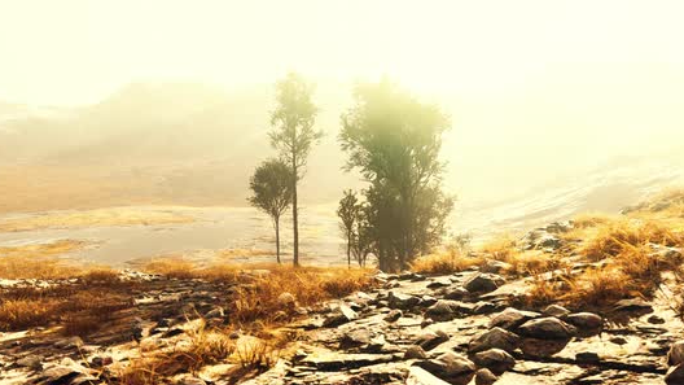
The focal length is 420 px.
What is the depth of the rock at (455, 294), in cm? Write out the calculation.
Endpoints: (444, 297), (468, 292)
Real size ≈ 40.6 cm
Size in the image = √((468 − 444)² + (297 − 292)²) = 25 px
Depth = focal length × real size ÷ size in the image = 420 × 40.6 ÷ 25 = 682.1 cm
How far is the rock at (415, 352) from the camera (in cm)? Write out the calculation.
Endpoints: (403, 352), (426, 351)
Real size ≈ 22.7 cm
Size in the image = √((426 − 403)² + (352 − 351)²) = 23 px
Depth = focal length × real size ÷ size in the image = 420 × 22.7 ÷ 23 = 414.5 cm
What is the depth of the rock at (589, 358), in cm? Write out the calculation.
Endpoints: (574, 357), (600, 357)
Real size ≈ 22.0 cm
Size in the image = 600 − 574 = 26 px
Depth = focal length × real size ÷ size in the image = 420 × 22.0 ÷ 26 = 355.4 cm
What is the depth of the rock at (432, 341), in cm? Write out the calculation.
Endpoints: (418, 345), (447, 333)
Real size ≈ 34.7 cm
Size in the image = √((447 − 418)² + (345 − 333)²) = 31 px
Depth = focal length × real size ÷ size in the image = 420 × 34.7 ÷ 31 = 470.1 cm
